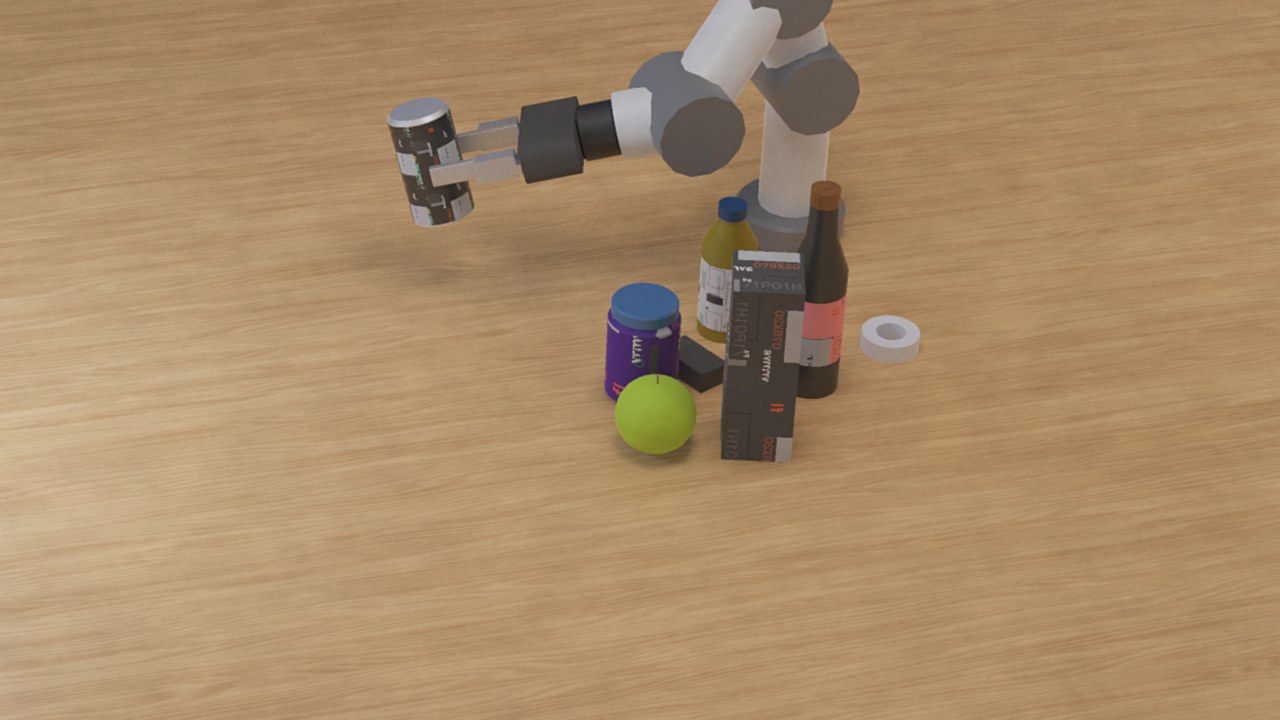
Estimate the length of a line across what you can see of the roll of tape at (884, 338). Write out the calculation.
True size ≈ 6.0 cm
Opposite edges: (861, 336), (918, 342)
Apparent size = √((918 - 861)² + (342 - 336)²) = 57 px
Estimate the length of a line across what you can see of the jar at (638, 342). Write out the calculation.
True size ≈ 7.2 cm
Opposite edges: (606, 341), (679, 344)
Apparent size = √((679 - 606)² + (344 - 341)²) = 73 px
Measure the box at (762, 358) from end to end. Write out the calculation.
True size ≈ 21.1 cm
Opposite edges: (755, 460), (770, 252)
Apparent size = √((770 - 755)² + (460 - 252)²) = 209 px
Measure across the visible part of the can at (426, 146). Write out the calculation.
True size ≈ 13.2 cm
Opposite edges: (414, 100), (447, 225)
Apparent size = √((447 - 414)² + (225 - 100)²) = 129 px
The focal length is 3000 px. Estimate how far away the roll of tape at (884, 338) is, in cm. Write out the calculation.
Depth = focal length × true size / apparent size = 3000 × 6.0 / 57 = 315.8 cm
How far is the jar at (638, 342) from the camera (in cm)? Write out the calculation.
Depth = focal length × true size / apparent size = 3000 × 7.2 / 73 = 295.9 cm
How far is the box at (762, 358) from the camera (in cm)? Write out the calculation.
Depth = focal length × true size / apparent size = 3000 × 21.1 / 209 = 302.9 cm
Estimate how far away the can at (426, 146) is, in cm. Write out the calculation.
Depth = focal length × true size / apparent size = 3000 × 13.2 / 129 = 307.0 cm
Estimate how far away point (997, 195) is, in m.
3.391
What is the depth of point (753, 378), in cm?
289.1
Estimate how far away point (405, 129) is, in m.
3.051
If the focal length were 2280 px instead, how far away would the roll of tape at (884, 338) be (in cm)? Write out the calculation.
Depth = focal length × true size / apparent size = 2280 × 6.0 / 57 = 240.0 cm
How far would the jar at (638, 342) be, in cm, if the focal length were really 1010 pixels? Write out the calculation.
Depth = focal length × true size / apparent size = 1010 × 7.2 / 73 = 99.6 cm
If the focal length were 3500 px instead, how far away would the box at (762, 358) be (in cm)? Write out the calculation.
Depth = focal length × true size / apparent size = 3500 × 21.1 / 209 = 353.3 cm
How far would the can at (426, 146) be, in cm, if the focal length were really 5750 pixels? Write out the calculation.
Depth = focal length × true size / apparent size = 5750 × 13.2 / 129 = 588.4 cm
